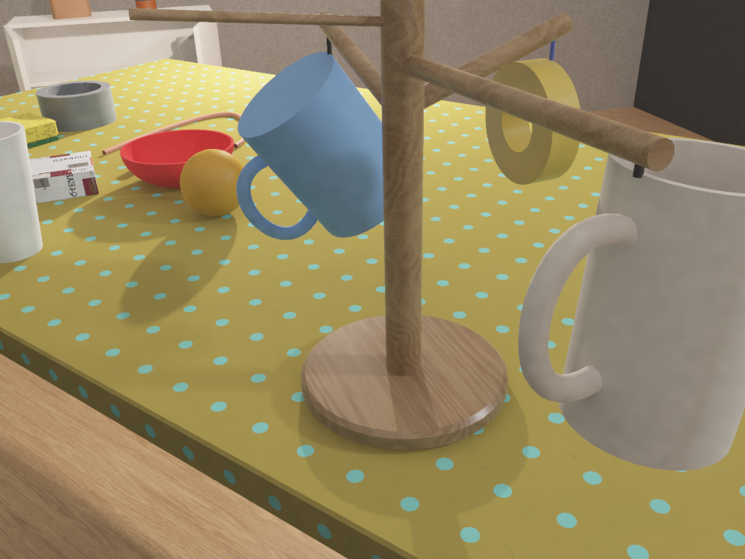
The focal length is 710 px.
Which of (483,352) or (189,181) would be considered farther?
(189,181)

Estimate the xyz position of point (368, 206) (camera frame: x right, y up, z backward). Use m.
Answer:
(-0.003, 0.050, -0.491)

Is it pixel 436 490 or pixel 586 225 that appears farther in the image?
pixel 436 490

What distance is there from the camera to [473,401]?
0.429 meters

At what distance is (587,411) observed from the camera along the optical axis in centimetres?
26.2

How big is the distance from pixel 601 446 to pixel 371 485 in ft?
0.531

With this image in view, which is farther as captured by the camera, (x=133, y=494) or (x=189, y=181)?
(x=133, y=494)

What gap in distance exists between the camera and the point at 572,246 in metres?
0.218

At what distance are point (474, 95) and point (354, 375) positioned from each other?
0.709 ft

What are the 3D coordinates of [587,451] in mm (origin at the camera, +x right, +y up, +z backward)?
(124, -99, -408)

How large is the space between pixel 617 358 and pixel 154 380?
13.04 inches

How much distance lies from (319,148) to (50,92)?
29.06 inches

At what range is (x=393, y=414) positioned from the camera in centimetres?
42.0

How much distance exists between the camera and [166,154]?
84.6 cm

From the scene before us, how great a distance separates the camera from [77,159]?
801 mm

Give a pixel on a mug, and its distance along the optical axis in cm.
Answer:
(651, 311), 23.2 cm

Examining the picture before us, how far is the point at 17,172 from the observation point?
2.004 feet

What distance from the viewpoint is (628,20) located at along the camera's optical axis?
3.973 m
